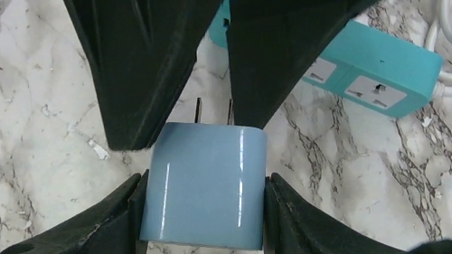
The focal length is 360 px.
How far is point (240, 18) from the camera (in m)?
0.189
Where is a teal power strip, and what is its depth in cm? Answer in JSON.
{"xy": [369, 66], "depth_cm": 22.5}
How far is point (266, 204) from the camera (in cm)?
12.1
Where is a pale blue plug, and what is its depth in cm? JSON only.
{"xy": [204, 197], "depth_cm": 11.6}
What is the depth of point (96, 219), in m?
0.094
